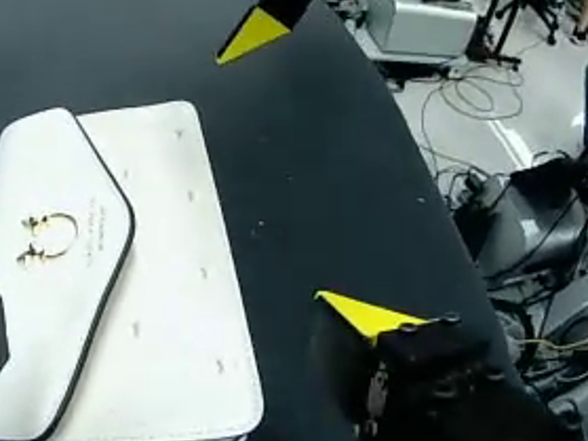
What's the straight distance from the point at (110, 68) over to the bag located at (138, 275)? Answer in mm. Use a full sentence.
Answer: The real-world distance between the point at (110, 68) and the bag located at (138, 275) is approximately 251 mm.
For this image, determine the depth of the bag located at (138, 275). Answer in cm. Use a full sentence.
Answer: Measured from the camera, the bag located at (138, 275) is 19.1 cm away.
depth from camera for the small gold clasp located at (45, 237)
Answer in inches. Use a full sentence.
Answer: The small gold clasp located at (45, 237) appears at a camera distance of 7.4 in.
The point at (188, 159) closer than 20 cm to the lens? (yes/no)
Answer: No
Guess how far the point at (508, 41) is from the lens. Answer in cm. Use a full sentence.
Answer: The point at (508, 41) is at a depth of 240.2 cm.
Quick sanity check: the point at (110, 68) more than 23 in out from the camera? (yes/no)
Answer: No
